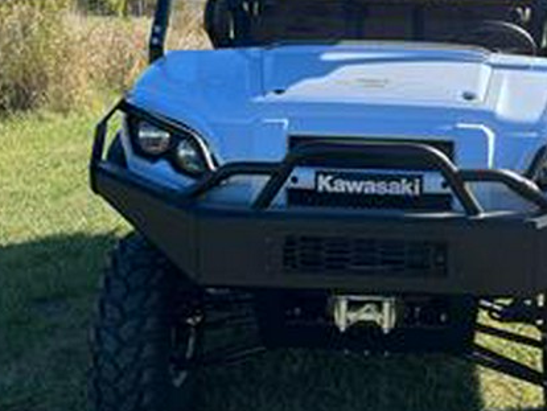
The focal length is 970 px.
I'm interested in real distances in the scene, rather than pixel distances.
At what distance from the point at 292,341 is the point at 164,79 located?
0.86 meters

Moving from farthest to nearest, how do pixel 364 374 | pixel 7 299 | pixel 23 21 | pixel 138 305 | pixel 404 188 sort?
pixel 23 21
pixel 7 299
pixel 364 374
pixel 138 305
pixel 404 188

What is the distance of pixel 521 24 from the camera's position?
3.78m

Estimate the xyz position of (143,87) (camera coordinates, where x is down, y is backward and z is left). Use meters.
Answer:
(-0.34, -2.85, 0.38)

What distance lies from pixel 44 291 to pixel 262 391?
1421mm

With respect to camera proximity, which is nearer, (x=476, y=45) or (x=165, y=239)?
(x=165, y=239)

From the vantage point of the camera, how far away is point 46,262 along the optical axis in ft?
15.8

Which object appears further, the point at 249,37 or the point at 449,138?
the point at 249,37

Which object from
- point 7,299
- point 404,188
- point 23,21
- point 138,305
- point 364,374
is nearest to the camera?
point 404,188

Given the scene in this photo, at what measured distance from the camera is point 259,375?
3.54 meters

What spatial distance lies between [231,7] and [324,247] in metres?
1.76

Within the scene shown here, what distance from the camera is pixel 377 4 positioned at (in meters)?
3.83

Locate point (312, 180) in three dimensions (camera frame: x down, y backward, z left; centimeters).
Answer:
(-7, -250, -10)

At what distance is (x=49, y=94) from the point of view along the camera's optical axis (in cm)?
876

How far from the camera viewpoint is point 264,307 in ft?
9.30

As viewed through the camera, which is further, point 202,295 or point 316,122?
point 202,295

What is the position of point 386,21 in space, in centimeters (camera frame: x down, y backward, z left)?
(-74, -385, -45)

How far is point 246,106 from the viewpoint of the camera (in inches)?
103

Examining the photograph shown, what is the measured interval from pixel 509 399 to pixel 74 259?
237cm

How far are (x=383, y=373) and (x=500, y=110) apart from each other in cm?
133

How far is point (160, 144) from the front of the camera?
2.73m

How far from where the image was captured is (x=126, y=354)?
2915 mm

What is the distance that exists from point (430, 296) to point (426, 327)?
304 millimetres
